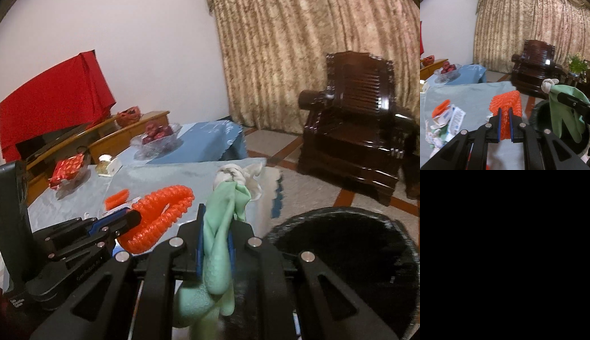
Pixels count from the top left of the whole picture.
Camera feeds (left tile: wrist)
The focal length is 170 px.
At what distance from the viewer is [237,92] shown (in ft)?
7.566

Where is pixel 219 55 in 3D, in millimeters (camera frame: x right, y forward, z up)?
(123, 2146, 1682)

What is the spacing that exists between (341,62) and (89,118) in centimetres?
224.8

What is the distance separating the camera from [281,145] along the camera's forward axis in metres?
1.716

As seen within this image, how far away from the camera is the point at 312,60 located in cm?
130.0

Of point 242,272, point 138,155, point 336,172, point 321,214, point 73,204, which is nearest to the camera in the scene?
point 242,272

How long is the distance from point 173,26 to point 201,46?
0.495 m

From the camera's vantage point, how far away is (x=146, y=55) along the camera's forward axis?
1.564 m

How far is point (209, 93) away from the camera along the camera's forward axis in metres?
2.259

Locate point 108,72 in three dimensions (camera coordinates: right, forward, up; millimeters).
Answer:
(-1062, 1372, 1006)

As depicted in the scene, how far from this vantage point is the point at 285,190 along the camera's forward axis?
1115mm

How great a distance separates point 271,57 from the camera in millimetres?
1659

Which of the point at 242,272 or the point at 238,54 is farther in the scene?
the point at 238,54

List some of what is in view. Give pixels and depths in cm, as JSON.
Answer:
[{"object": "patterned curtain", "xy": [299, 48], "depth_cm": 133.8}, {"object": "dark wooden armchair", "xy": [353, 123], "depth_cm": 103.7}]

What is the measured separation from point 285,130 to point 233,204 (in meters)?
2.195

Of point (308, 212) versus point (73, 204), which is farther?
point (73, 204)

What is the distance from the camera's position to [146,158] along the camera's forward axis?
77.1 cm

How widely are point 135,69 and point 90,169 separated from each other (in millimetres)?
1321
